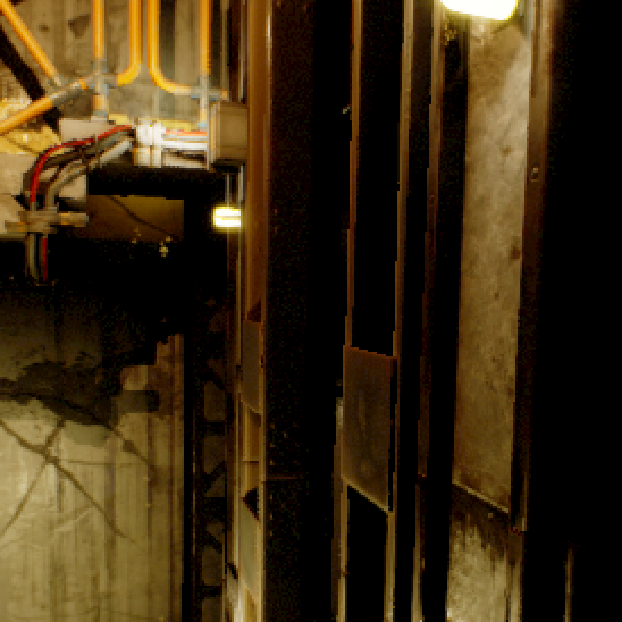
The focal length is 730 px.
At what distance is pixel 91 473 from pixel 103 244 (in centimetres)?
207

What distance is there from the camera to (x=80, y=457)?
266 inches

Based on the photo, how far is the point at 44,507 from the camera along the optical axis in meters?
6.69

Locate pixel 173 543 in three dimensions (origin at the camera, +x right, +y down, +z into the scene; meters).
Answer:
(-1.28, 2.26, 7.02)

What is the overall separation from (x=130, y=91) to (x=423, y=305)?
545 cm

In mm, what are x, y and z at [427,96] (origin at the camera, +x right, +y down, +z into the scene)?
(348, -609, 2109)

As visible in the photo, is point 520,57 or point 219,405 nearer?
point 520,57

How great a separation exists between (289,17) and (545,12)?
2498mm

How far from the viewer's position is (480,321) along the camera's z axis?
1.84 m

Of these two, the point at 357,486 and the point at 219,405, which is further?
the point at 219,405

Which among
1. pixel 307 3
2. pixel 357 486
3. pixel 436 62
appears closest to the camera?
pixel 436 62

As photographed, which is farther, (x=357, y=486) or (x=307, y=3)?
(x=307, y=3)

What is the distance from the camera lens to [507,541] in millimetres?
1578

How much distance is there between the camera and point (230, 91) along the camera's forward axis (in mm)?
4829

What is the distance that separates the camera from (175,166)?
4.96m

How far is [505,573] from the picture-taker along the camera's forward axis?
169 centimetres

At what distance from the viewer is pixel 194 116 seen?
22.8ft

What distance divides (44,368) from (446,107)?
18.1 ft

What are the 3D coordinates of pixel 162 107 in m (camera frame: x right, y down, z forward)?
(-1.28, -1.79, 6.86)

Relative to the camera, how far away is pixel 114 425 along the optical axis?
6.84m

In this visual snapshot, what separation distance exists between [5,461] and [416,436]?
17.8ft

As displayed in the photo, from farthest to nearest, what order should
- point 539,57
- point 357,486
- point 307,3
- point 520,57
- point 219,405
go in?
point 219,405 > point 307,3 > point 357,486 > point 520,57 > point 539,57

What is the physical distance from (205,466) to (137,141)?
9.89ft
